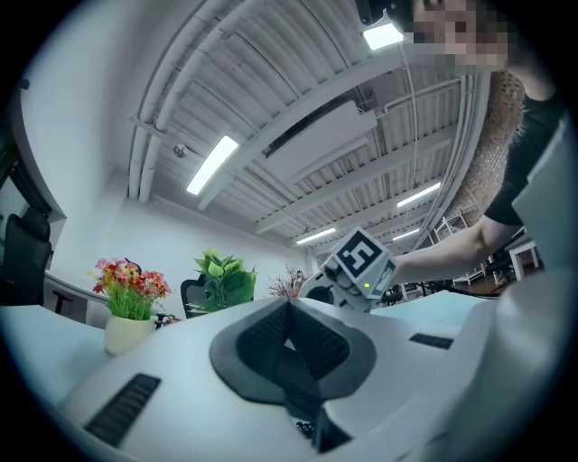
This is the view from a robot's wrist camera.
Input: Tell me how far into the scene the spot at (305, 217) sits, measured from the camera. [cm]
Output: approx. 398.6 centimeters
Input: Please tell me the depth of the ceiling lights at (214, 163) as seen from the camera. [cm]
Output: approx. 167.5 centimeters
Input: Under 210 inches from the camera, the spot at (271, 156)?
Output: yes
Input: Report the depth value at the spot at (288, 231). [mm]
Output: approx. 4613 millimeters
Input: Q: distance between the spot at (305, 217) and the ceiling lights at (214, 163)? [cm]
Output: approx. 284.2 centimeters
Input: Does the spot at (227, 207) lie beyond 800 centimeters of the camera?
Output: no
